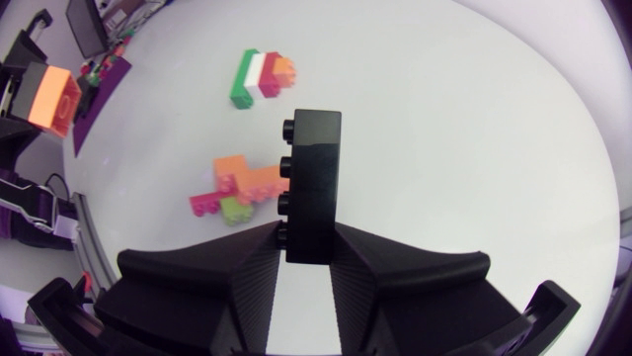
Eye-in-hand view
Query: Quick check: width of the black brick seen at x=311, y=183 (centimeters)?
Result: That'd be about 2.2 centimeters.
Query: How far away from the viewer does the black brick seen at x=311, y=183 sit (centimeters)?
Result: About 10.3 centimeters.
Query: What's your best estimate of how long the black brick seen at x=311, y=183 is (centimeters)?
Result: I'd say 7.5 centimeters.
